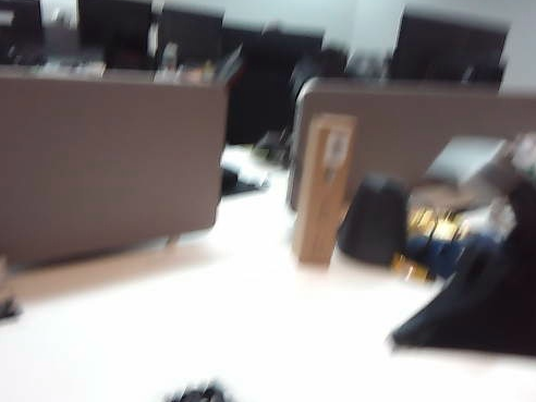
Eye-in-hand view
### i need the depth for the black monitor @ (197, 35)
159.8in

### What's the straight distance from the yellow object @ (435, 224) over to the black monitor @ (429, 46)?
43.0in

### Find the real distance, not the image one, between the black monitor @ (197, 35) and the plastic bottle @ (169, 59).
11.9in

